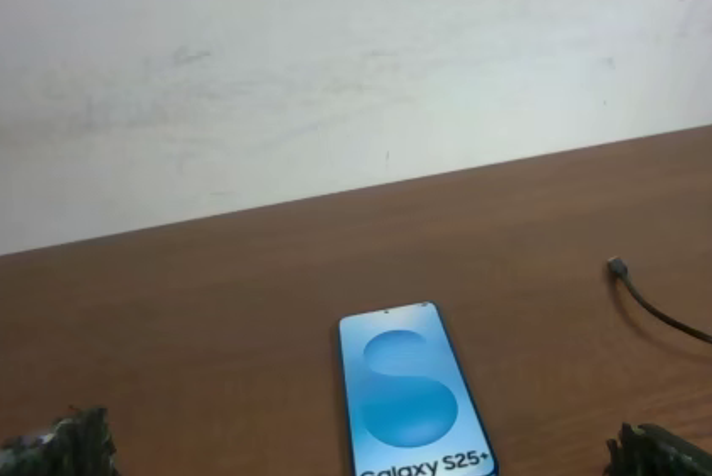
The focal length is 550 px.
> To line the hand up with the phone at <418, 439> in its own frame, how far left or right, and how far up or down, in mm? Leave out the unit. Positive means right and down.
25, 153
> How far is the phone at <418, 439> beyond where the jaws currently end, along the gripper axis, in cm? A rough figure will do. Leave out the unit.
16
